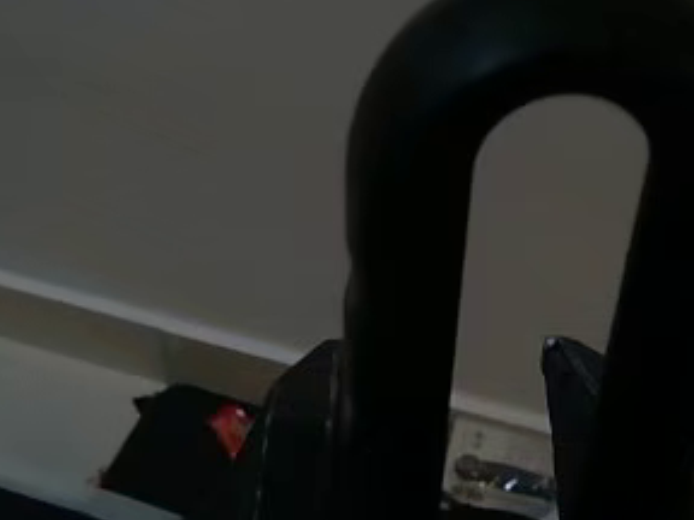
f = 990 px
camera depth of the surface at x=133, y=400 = 96 centimeters
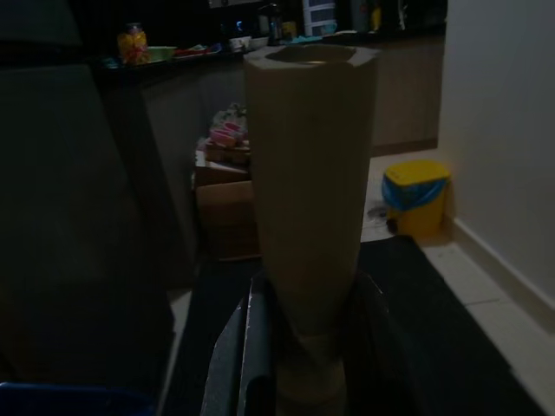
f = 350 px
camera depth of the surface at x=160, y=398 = 85 centimeters
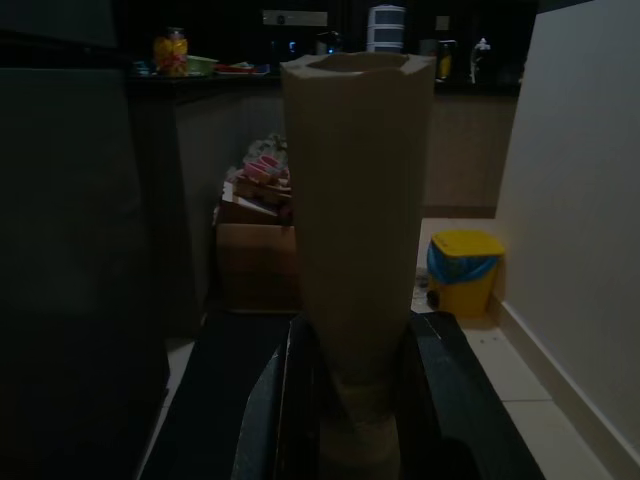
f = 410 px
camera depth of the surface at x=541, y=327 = 111 centimeters
